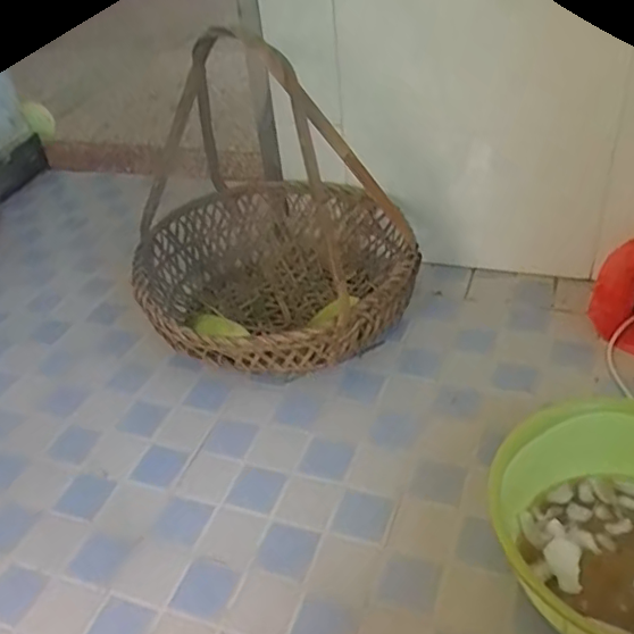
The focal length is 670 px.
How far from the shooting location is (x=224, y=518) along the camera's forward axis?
84.6 cm

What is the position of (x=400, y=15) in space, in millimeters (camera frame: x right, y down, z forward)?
(151, -544, 1200)

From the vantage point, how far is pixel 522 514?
77.1cm

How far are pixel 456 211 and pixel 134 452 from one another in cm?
77.1

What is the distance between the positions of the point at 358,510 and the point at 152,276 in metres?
0.557

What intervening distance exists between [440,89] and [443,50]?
0.072 m

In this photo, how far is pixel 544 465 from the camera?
795 millimetres

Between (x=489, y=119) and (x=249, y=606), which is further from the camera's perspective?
(x=489, y=119)

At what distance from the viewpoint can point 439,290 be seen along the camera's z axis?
1.201 metres

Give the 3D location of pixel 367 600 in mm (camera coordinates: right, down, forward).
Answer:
(55, 311, 730)

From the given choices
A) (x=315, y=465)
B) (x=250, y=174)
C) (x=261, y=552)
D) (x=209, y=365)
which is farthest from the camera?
(x=250, y=174)

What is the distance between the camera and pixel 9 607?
0.757 metres

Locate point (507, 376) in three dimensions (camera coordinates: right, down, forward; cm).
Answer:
(28.8, 9.0, 100.6)

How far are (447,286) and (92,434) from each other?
0.654 metres

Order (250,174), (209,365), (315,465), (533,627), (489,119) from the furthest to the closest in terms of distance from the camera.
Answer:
(250,174), (489,119), (209,365), (315,465), (533,627)

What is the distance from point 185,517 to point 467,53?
0.998 meters

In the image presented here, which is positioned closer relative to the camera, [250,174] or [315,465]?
[315,465]

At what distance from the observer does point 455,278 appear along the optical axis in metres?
1.230

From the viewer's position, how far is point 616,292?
3.411ft

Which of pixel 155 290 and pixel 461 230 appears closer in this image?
pixel 155 290

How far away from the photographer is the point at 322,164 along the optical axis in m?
1.182

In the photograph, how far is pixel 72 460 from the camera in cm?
97.8

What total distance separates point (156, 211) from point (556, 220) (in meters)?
0.700
